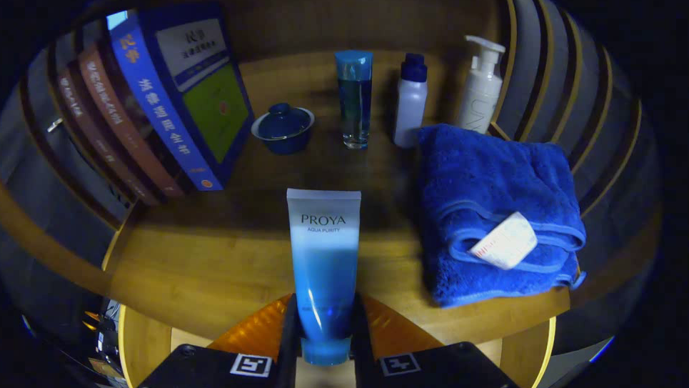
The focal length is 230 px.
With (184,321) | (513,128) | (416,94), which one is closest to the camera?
(184,321)

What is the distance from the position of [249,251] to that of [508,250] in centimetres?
21.7

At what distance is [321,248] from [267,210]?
6.12 inches

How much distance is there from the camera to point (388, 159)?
282 millimetres

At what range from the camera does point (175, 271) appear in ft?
0.606

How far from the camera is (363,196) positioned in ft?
0.817

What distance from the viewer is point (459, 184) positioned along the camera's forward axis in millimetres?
152

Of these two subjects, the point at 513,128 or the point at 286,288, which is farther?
the point at 513,128

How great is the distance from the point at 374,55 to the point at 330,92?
3.77 inches

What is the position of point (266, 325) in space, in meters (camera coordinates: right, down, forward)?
(-0.034, 0.068, 0.086)

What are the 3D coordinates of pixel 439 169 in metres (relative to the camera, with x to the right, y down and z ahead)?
(0.072, -0.022, 0.166)

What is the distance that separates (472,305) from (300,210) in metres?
0.171

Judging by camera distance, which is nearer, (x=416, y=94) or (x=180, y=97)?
(x=180, y=97)

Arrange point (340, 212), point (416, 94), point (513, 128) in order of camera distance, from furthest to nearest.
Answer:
point (513, 128), point (416, 94), point (340, 212)

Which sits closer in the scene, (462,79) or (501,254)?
(501,254)

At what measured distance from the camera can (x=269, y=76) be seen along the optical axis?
0.299 meters

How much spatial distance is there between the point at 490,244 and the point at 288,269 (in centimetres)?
16.3

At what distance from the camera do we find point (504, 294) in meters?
0.130

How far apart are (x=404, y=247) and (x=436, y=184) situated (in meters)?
0.075

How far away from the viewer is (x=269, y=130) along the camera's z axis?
0.836 ft

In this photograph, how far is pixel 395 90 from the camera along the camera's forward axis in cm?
31.7

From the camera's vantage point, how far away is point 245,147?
32.0 centimetres

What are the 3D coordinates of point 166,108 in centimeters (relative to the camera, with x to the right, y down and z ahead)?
(-16.6, -9.7, 15.9)
